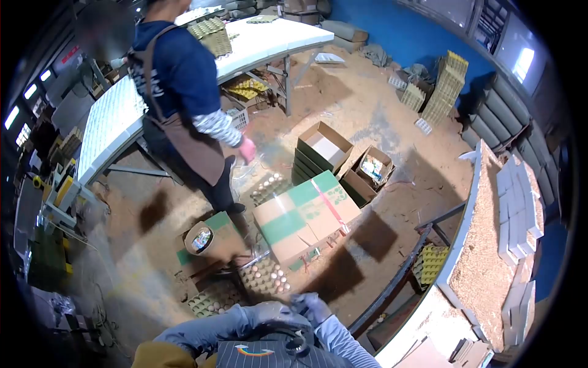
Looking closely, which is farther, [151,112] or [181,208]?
[181,208]

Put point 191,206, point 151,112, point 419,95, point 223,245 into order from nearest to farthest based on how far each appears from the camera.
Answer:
1. point 151,112
2. point 223,245
3. point 191,206
4. point 419,95

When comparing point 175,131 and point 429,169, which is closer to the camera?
point 175,131

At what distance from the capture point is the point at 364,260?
127.0 centimetres

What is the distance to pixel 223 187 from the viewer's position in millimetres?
1085

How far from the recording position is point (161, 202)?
1.52 metres

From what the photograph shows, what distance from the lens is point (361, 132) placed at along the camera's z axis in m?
1.79

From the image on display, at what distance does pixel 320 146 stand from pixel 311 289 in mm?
984

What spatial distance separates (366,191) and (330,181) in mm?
203

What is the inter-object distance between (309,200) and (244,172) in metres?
0.92

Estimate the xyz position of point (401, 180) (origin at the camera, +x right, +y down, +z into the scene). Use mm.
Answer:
(1104, -5, 1552)

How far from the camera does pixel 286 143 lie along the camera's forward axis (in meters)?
1.76

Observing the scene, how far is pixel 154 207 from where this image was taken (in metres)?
1.50

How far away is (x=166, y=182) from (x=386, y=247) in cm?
205.4

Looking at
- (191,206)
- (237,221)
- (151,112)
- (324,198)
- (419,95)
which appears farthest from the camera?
(419,95)

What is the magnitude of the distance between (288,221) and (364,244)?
0.89 meters

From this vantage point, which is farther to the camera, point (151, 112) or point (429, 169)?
point (429, 169)

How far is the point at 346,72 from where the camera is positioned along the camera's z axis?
7.386ft

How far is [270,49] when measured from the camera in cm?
119.4

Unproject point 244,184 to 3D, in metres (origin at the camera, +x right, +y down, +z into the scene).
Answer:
(-0.351, 0.029, 1.584)

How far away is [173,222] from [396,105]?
9.221 feet

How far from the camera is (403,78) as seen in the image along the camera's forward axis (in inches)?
86.59

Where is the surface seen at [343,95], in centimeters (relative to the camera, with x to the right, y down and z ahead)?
(69.6, -102.8, 203.6)
